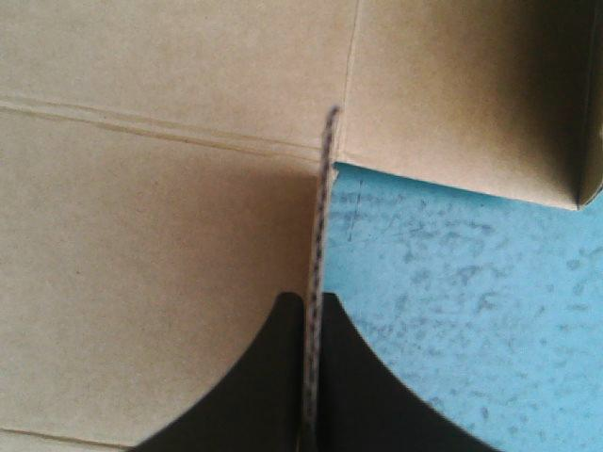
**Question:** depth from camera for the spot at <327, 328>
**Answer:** ~9.8 centimeters.

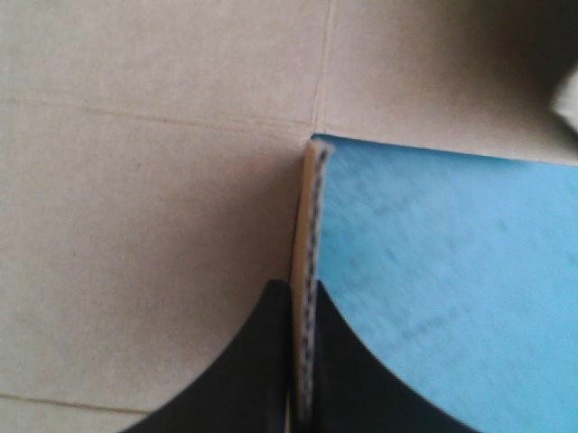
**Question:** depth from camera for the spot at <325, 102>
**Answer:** ~17.1 centimeters.

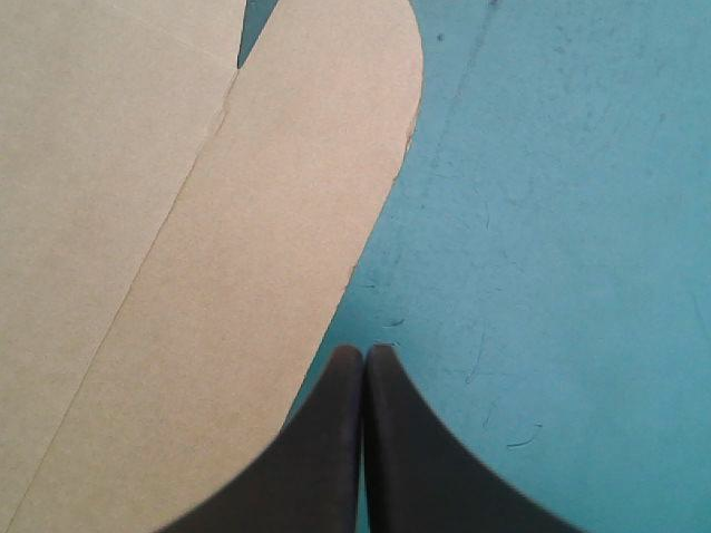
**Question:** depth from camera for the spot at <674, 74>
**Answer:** ~30.0 centimeters.

